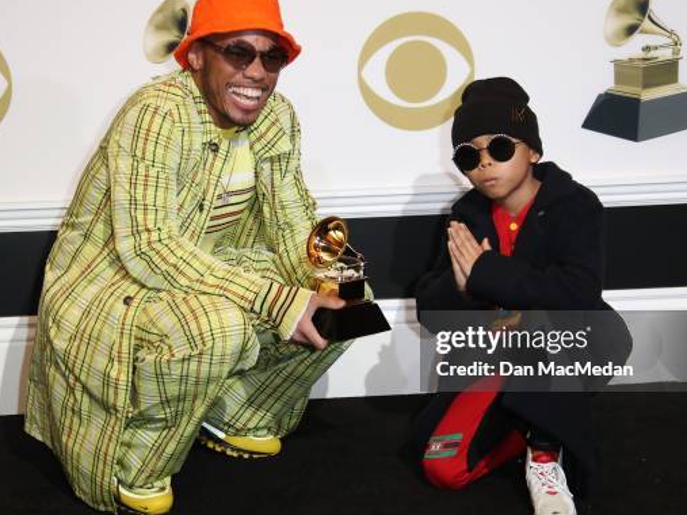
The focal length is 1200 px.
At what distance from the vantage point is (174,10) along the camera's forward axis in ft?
12.4

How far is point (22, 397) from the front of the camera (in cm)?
397

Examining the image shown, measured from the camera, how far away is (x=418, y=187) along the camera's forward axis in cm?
400

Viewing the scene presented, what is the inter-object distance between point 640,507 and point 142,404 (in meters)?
1.30

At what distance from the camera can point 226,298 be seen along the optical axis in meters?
3.07

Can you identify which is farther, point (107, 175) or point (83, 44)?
point (83, 44)

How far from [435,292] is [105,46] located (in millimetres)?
1362

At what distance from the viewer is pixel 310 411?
3923 mm

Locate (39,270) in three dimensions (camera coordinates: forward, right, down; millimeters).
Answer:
(3932, -997, 42)

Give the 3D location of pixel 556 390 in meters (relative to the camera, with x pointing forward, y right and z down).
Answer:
(3.14, 0.56, 0.35)

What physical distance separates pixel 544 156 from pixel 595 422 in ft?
3.00

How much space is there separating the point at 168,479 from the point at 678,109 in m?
2.14

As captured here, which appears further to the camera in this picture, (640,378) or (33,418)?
(640,378)

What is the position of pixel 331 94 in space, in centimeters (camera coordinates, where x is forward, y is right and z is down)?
(392, -4, -53)

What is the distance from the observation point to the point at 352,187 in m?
3.98

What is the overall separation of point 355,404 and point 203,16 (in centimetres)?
149

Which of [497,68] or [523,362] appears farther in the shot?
[497,68]

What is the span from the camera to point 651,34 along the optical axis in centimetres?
401

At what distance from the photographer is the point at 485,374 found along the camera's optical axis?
3.42m

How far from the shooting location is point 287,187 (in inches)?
138

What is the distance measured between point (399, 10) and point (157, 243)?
50.8 inches
